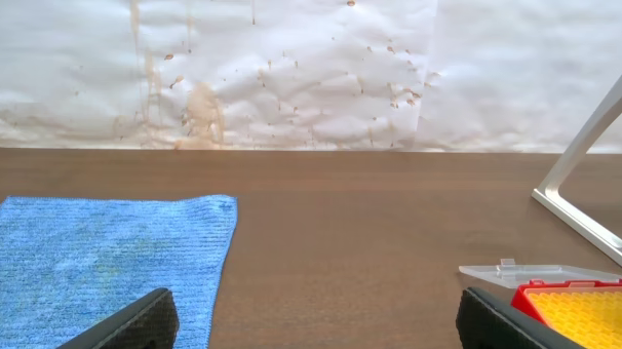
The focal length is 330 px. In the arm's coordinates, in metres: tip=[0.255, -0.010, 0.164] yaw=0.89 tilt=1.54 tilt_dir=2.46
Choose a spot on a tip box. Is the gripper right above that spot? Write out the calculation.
Tip box: pixel (593, 307)
Spot straight below the gripper: below the image
Offset right in the image ≈ 0.208 m
Offset up in the image ≈ 0.116 m
Image right, in the arm's axes = (cos(yaw), sin(yaw)) = (cos(0.89), sin(0.89)) = (0.629, 0.777)
Image up, in the arm's axes = (-sin(yaw), cos(yaw)) = (-0.777, 0.629)
Move = offset right × image right + offset up × image up = 0.208 × (0.629, 0.777) + 0.116 × (-0.777, 0.629) = (0.041, 0.235) m
Target = tip + move = (0.255, -0.010) + (0.041, 0.235) = (0.296, 0.225) m
Length of the move = √(0.041² + 0.235²) = 0.239 m
Lined up (within 0.02 m)? 0.239 ≥ 0.02, so no
